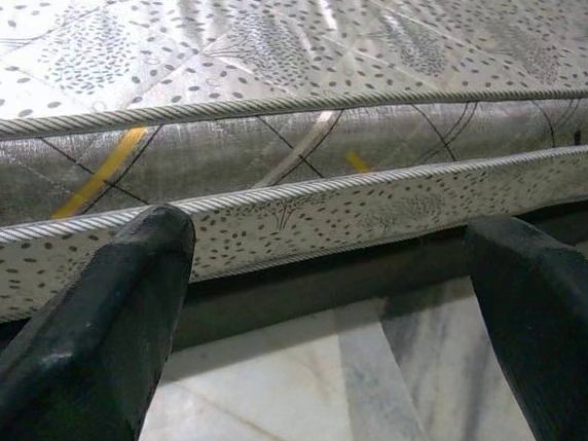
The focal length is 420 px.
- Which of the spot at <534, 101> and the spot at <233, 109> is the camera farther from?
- the spot at <534, 101>
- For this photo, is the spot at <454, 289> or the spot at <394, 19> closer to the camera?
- the spot at <394, 19>
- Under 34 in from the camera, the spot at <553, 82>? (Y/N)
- Y
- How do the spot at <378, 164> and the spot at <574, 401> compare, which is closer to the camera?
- the spot at <574, 401>
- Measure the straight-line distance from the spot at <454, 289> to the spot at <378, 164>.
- 20.1 in
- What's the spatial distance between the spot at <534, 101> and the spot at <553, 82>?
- 2.0 in
